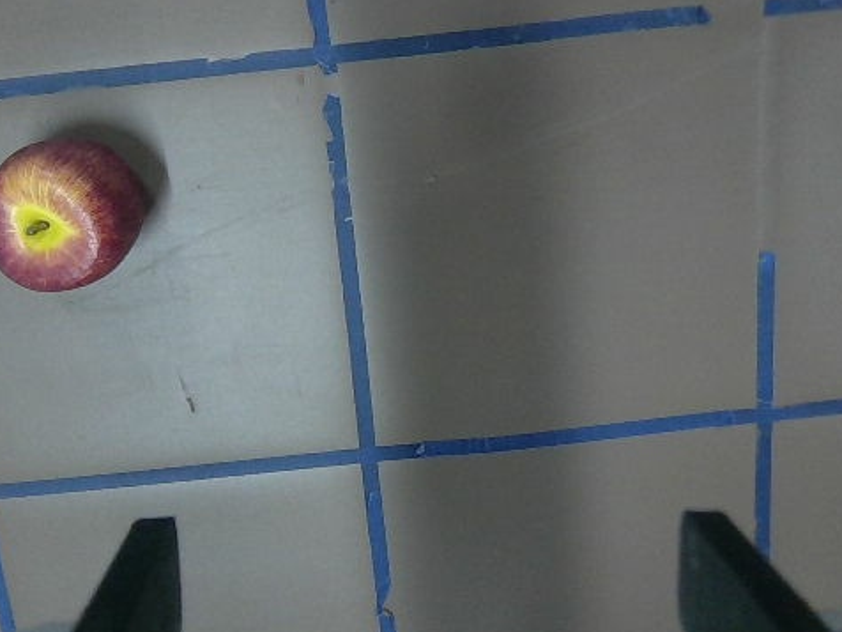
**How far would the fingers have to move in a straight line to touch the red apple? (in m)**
0.302 m

